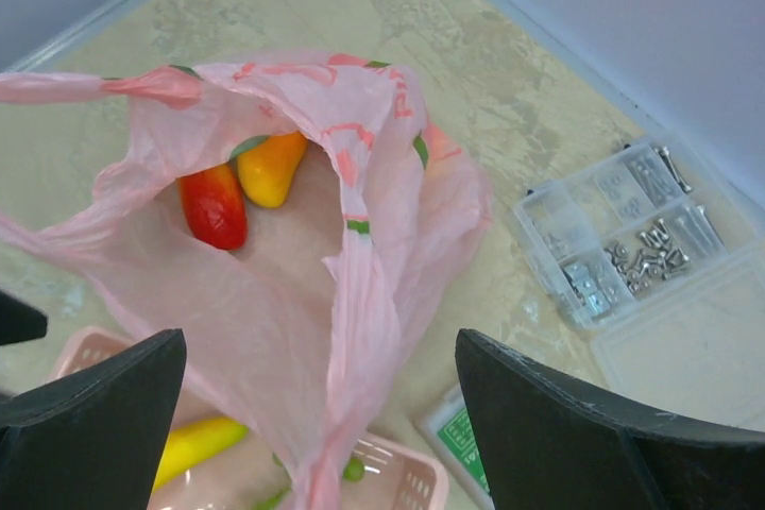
Operator: sideways offset the plastic bag at pixel [291, 308] vs gripper
Report lengths in mm.
Robot: 25 mm left.
